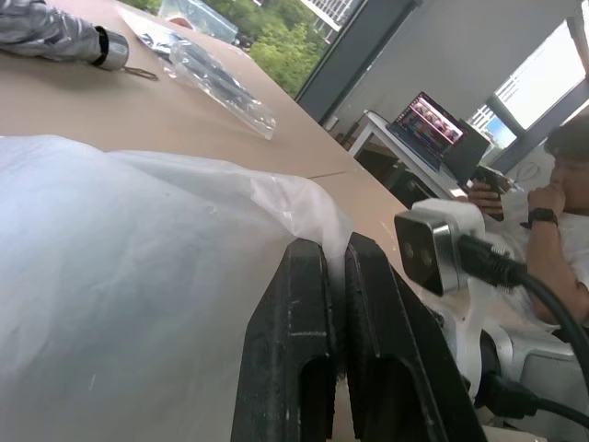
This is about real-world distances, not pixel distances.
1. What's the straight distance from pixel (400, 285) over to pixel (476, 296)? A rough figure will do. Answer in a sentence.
As the crow flies, pixel (400, 285) to pixel (476, 296) is 6 inches.
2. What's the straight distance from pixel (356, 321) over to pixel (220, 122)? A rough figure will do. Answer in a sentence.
As the crow flies, pixel (356, 321) to pixel (220, 122) is 16 inches.
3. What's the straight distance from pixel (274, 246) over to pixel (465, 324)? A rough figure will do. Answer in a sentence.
As the crow flies, pixel (274, 246) to pixel (465, 324) is 6 inches.
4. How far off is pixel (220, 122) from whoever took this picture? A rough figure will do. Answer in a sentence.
The photo places pixel (220, 122) at a depth of 17 inches.
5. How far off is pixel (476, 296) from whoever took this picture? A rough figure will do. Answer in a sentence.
The distance from the camera to pixel (476, 296) is 8 inches.
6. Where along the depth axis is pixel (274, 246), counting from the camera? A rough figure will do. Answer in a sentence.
The photo places pixel (274, 246) at a depth of 4 inches.
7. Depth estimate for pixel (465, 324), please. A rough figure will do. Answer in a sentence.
The depth of pixel (465, 324) is 8 inches.
